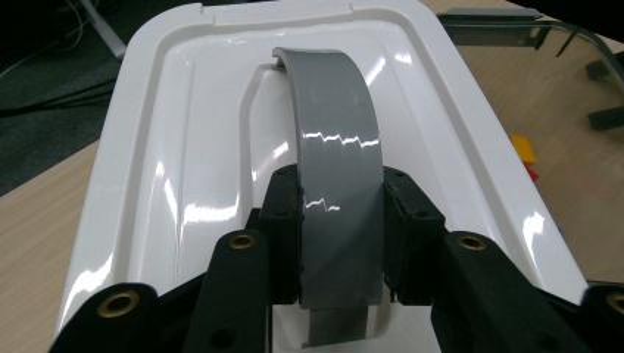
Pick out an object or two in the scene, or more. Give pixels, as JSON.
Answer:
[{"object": "lid", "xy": [183, 147]}]

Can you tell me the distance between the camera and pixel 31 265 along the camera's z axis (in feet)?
1.037

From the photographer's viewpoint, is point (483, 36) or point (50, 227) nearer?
point (483, 36)

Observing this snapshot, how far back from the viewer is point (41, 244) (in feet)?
1.074

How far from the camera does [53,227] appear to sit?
338 millimetres

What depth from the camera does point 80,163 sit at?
38.3 cm

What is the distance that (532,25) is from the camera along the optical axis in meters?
0.276

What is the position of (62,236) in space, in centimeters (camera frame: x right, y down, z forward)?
(-26.1, 6.2, 33.2)

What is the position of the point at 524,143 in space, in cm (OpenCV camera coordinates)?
(21.7, -3.4, 32.4)

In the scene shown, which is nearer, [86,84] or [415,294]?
[415,294]

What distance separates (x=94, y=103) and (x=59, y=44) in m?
0.562

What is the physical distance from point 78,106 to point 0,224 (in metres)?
1.275

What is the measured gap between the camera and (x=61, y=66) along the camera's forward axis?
152.6 centimetres

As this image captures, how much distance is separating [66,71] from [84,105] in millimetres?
297

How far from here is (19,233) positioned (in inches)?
13.24

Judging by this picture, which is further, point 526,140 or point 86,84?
point 86,84

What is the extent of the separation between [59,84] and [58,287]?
1.565 metres

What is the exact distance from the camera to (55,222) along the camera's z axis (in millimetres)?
341
